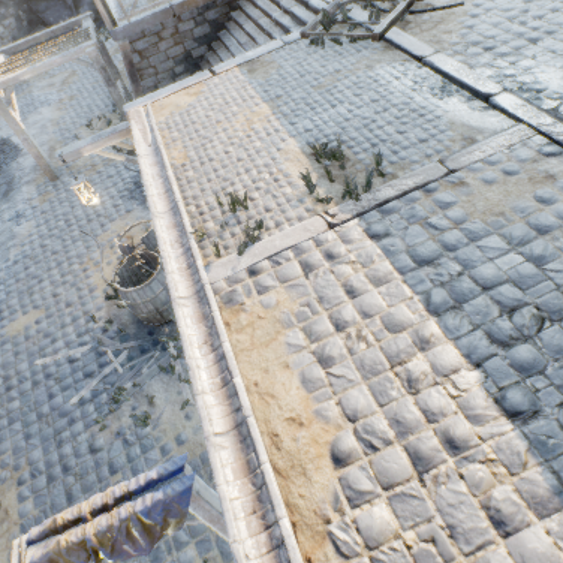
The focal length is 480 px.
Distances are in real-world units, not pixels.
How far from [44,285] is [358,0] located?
8923 mm

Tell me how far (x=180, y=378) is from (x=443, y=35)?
681cm

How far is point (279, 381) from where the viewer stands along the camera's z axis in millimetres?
4069

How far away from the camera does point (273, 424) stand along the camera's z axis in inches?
152

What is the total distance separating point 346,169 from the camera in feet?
18.2

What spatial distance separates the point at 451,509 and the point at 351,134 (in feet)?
14.1

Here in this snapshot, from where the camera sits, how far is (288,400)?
155 inches

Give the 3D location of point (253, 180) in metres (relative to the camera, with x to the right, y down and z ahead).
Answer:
(-0.35, -1.29, 5.89)

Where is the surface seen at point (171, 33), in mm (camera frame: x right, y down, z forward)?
(-2856, -6444, 11634)

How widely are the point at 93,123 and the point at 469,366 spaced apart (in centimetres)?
1526

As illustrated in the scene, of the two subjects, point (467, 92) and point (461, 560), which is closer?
point (461, 560)

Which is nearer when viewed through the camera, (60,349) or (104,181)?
(60,349)

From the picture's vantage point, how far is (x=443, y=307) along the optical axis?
4.09 meters

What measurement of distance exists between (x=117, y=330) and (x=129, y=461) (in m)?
2.64

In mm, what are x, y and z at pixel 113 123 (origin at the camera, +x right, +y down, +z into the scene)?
(-5548, -5242, 15077)

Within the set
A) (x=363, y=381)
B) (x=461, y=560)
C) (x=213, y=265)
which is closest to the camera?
(x=461, y=560)

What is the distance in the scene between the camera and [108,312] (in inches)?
384

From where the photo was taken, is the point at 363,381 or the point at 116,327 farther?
the point at 116,327

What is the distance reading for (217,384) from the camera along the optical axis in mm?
4182

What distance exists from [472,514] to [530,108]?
169 inches

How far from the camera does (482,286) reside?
4.12 m

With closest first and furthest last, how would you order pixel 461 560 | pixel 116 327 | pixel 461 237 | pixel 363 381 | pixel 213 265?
pixel 461 560 → pixel 363 381 → pixel 461 237 → pixel 213 265 → pixel 116 327

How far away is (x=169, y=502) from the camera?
13.2 ft
